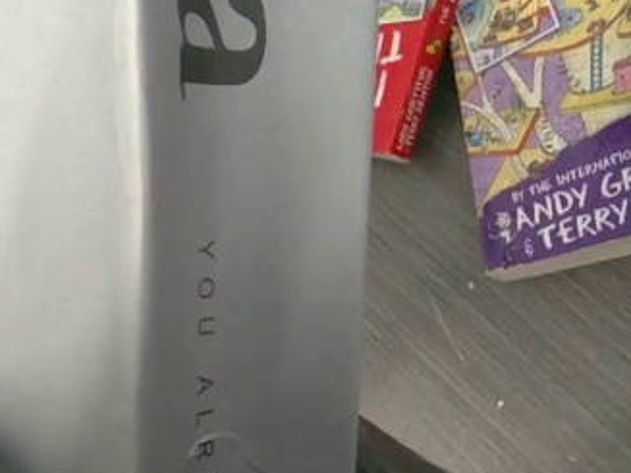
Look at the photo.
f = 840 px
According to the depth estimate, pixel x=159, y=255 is 8.6cm from the camera.
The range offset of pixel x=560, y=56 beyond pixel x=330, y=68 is 29.0cm.
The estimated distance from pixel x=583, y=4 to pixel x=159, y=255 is 33.6cm.
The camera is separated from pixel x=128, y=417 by 8.8cm.
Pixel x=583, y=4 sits 38.4cm from the camera.
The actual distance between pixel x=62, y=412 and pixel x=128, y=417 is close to 1.6cm.
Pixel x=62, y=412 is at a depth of 9.9cm.
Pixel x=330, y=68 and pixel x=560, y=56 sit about 31.1cm from each other.
